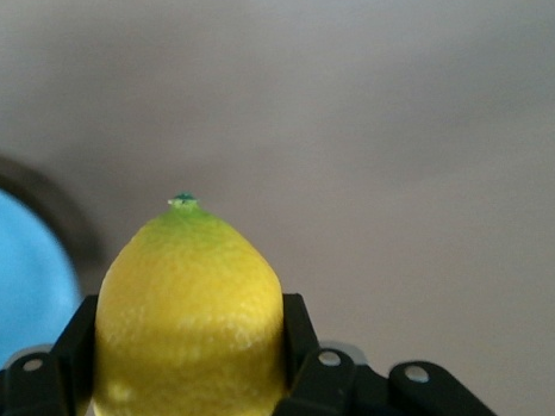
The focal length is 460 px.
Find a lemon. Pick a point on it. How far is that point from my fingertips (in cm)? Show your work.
Where the fingertips would meet: at (194, 311), depth: about 16.4 cm
Lemon: at (188, 321), depth: about 12.3 cm
Forward = object depth - fingertip depth = 12.3 - 16.4 = -4.1 cm
Right of the fingertips: about 0.1 cm
Down from the fingertips: about -1.2 cm
Straight-line distance = sqrt(forward^2 + right^2 + down^2) = sqrt((-4.1)^2 + 0.1^2 + (-1.2)^2) = 4.3 cm
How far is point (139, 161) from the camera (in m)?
0.322
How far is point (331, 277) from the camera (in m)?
0.352
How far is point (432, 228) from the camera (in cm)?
33.9
